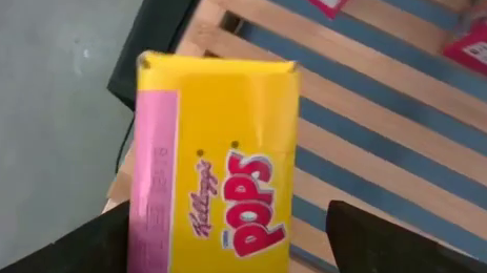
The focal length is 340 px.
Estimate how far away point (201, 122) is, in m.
0.088
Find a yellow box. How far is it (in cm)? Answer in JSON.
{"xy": [218, 104], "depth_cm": 8.7}
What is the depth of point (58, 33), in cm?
128.6
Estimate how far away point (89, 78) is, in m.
1.280
